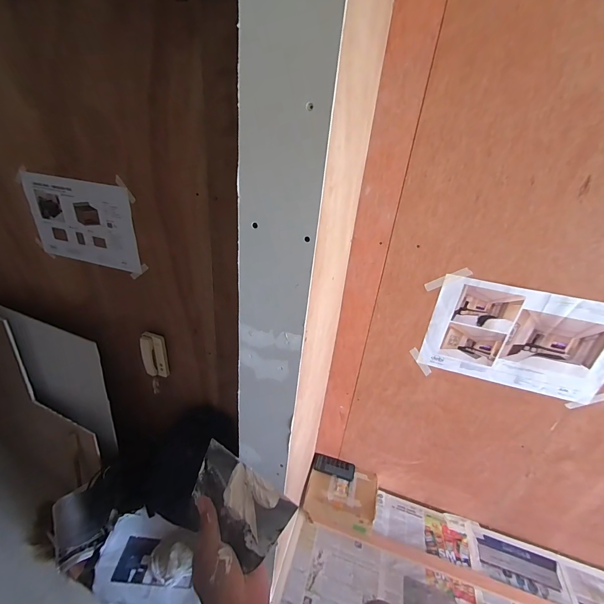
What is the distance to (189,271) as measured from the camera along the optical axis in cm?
112.4

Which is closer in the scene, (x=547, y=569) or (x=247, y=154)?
(x=247, y=154)

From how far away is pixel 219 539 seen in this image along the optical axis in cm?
36.7

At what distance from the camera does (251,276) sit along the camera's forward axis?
0.459 meters

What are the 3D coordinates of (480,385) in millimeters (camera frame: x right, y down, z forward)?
(569, 268, 990)

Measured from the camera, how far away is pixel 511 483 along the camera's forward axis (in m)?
1.096

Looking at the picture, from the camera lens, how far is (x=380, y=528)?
1.169 metres

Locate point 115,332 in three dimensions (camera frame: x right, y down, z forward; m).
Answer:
(-0.812, 0.131, 1.350)

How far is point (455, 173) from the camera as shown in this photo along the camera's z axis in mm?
752

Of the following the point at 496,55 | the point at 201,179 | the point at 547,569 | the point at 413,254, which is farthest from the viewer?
the point at 547,569

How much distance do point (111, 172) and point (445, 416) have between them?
1409 mm

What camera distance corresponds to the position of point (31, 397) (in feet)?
5.042

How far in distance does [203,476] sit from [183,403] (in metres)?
1.095

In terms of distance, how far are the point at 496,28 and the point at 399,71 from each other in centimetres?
19.0

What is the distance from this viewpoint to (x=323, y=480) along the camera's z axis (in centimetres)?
124.6

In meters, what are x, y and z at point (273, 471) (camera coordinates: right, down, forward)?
(-0.059, 0.353, 0.645)

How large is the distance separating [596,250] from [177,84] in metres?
1.159

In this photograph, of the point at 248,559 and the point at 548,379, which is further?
the point at 548,379

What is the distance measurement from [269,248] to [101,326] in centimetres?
122.6

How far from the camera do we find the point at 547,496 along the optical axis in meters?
1.073

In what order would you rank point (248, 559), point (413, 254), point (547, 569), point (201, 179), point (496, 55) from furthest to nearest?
1. point (547, 569)
2. point (201, 179)
3. point (413, 254)
4. point (496, 55)
5. point (248, 559)

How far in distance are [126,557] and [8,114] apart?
166.2cm

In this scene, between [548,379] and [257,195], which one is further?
[548,379]
